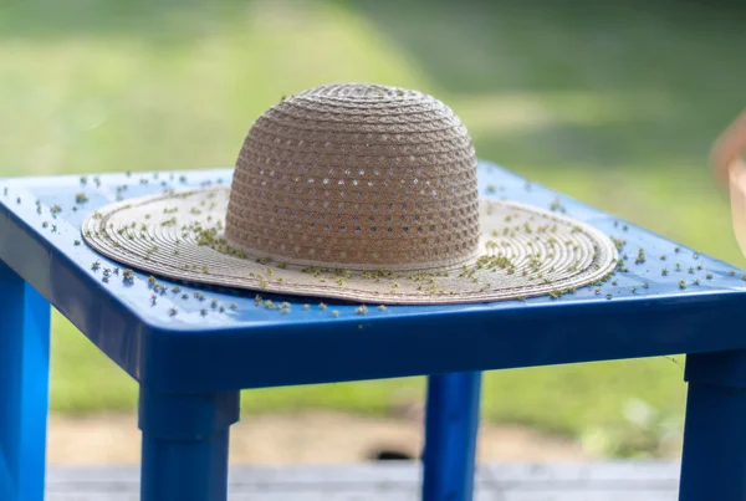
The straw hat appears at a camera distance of 137 centimetres.
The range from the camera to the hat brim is 137 centimetres.
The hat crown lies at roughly 137 centimetres from the camera.
